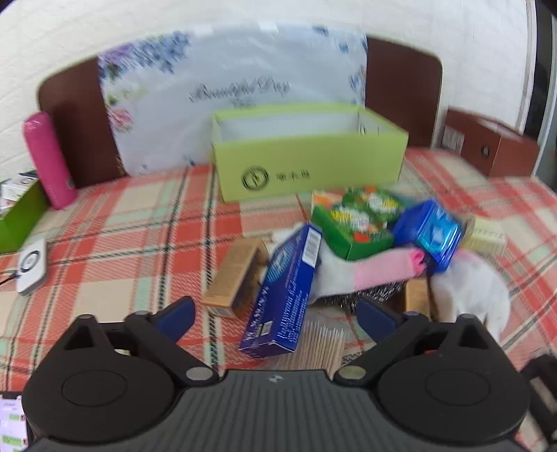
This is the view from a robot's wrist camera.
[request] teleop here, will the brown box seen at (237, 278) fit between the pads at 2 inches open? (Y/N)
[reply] Y
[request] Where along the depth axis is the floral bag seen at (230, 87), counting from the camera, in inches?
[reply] 15.3 inches
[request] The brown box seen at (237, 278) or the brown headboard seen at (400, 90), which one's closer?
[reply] The brown box
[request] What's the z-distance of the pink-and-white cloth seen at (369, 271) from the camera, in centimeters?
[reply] 19.3 centimeters
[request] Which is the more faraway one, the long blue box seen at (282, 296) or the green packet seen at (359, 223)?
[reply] The green packet
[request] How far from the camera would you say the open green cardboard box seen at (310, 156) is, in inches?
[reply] 12.8 inches
